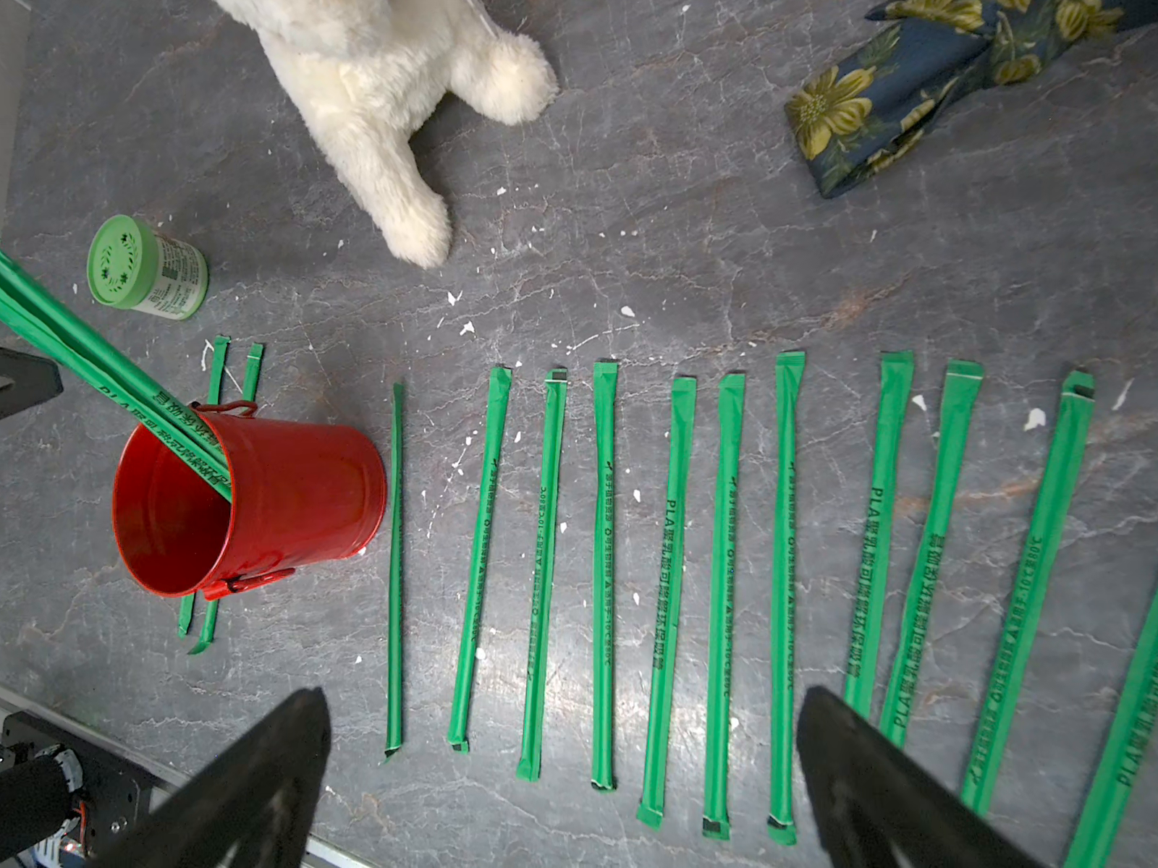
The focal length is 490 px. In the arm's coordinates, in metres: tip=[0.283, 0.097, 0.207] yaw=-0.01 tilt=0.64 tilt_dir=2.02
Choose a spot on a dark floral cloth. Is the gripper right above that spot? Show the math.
Dark floral cloth: at (954, 46)
Spot straight below the gripper: (677, 565)
Gap right in the image ≈ 0.133 m
Gap up in the image ≈ 0.232 m
Image right, in the arm's axes = (cos(yaw), sin(yaw)) = (cos(-0.01), sin(-0.01)) = (1.000, -0.010)
Image up, in the arm's axes = (-sin(yaw), cos(yaw)) = (0.010, 1.000)
Move = gap right × image right + gap up × image up = 0.133 × (1.000, -0.010) + 0.232 × (0.010, 1.000) = (0.135, 0.231) m
New position = tip + move = (0.283, 0.097) + (0.135, 0.231) = (0.418, 0.328) m
Distance to move = √(0.135² + 0.231²) = 0.268 m
Lined up (within 0.02 m)? 0.268 ≥ 0.02, so no
